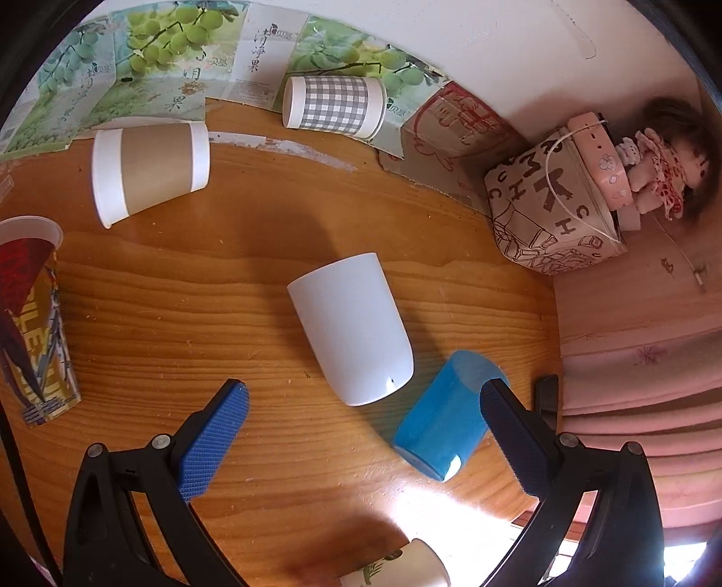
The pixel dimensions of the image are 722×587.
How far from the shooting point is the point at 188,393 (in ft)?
0.50

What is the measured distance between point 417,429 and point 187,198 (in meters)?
0.25

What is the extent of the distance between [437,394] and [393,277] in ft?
0.35

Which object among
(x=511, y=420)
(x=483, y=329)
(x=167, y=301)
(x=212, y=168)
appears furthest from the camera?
(x=483, y=329)

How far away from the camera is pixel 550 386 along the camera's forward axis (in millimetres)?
338

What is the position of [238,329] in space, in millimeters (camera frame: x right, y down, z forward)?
(-86, 19, 178)

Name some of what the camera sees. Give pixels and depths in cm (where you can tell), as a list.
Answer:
- blue cup (444, 418): 18.7 cm
- brown-sleeved paper cup (150, 165): 11.8 cm
- white cup (352, 327): 16.3 cm
- checked cup (334, 107): 19.4 cm
- wooden table (180, 307): 16.0 cm
- printed red cup (31, 320)

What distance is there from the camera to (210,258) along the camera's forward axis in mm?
176

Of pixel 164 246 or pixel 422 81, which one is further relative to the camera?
pixel 422 81

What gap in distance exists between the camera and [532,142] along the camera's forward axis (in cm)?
28.4

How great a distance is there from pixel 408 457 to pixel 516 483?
0.821 feet

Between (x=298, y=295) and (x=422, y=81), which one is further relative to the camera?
(x=422, y=81)

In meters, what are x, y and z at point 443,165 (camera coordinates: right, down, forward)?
(0.105, -0.177, 0.318)

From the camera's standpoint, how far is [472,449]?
192 millimetres

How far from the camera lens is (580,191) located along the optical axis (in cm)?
22.2

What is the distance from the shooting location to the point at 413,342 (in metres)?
0.24

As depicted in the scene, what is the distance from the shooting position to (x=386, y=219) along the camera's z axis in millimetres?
258

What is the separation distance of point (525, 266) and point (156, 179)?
447 millimetres
